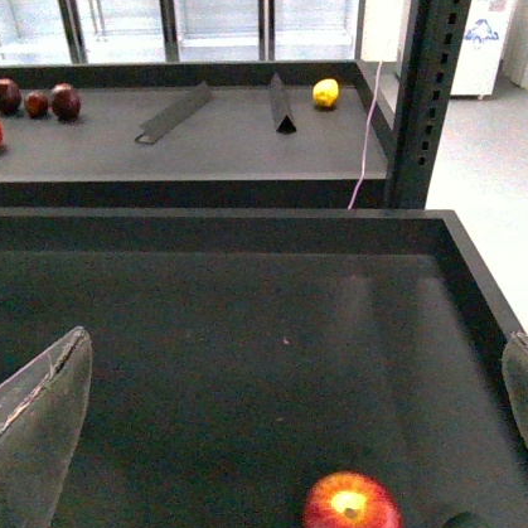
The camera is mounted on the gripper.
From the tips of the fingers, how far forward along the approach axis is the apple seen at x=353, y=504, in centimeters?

about 16.8 cm

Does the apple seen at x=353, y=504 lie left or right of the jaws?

right

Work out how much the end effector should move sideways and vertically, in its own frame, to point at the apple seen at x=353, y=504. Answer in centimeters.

7.1 cm to the right, 32.4 cm down

